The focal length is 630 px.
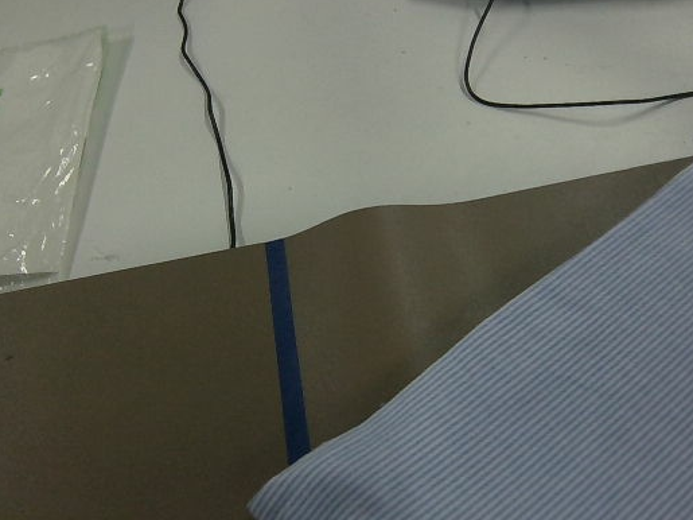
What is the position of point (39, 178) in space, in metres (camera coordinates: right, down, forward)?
(-0.249, -0.066, 0.512)

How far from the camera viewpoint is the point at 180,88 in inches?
21.99

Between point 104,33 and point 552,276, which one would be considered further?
point 104,33

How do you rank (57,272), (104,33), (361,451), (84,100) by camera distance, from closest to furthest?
(361,451)
(57,272)
(84,100)
(104,33)

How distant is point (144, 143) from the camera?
52.5cm

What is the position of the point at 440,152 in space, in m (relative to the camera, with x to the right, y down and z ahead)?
(0.073, -0.083, 0.483)

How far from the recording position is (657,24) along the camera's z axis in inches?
20.86

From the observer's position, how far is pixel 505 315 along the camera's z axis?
0.259 m

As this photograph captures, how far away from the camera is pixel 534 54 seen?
529 millimetres

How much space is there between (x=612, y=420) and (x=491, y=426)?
49 mm

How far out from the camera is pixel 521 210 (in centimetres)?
31.5

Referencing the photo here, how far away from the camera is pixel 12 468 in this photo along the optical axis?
0.906 ft

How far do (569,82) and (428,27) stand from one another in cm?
13.9

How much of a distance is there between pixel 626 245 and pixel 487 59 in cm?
30.6

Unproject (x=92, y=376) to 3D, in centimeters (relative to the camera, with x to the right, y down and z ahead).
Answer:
(-11.8, 5.4, 29.5)

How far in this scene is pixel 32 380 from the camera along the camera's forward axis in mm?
298

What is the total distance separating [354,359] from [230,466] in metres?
0.069

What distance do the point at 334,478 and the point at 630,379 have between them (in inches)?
4.89

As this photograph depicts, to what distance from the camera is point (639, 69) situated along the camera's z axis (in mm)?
506

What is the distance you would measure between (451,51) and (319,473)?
0.421 m

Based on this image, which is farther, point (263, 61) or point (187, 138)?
point (263, 61)

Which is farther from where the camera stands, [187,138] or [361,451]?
[187,138]

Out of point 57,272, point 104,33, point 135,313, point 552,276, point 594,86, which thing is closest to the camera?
point 552,276
